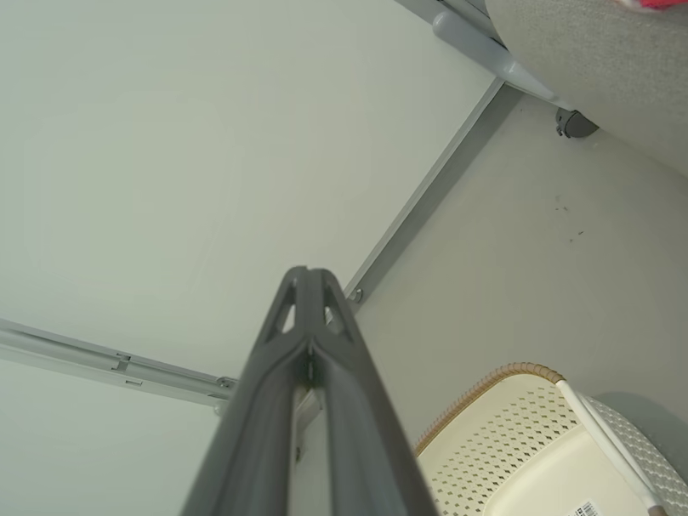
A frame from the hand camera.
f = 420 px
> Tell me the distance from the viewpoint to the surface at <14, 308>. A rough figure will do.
0.86 m
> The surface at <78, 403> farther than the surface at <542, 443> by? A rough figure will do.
0.28 m
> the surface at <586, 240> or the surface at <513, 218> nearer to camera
the surface at <586, 240>
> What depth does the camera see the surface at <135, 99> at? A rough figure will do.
0.67 m
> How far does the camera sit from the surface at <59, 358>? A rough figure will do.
0.85 m
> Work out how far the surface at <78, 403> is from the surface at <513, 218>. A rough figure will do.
0.90 m
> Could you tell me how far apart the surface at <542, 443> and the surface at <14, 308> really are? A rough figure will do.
1.04 m
